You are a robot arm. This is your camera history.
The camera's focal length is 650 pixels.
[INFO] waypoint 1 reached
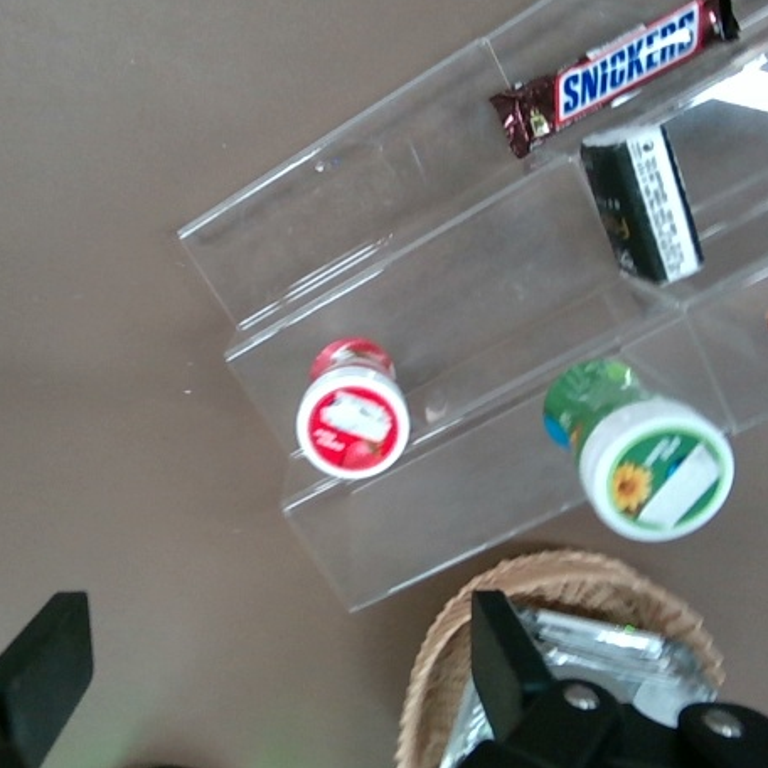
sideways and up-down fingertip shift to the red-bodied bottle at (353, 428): Right 23 mm, up 5 mm
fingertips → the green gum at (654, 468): 171 mm
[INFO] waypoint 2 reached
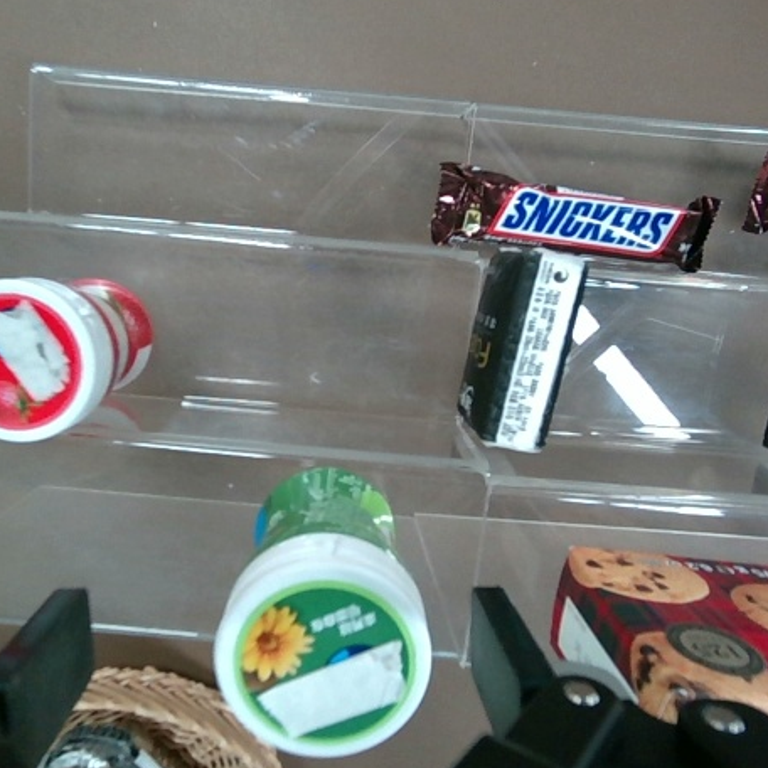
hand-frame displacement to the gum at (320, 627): Right 9 mm, down 10 mm, forward 4 mm
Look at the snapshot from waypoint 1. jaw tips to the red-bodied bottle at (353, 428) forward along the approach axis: 166 mm
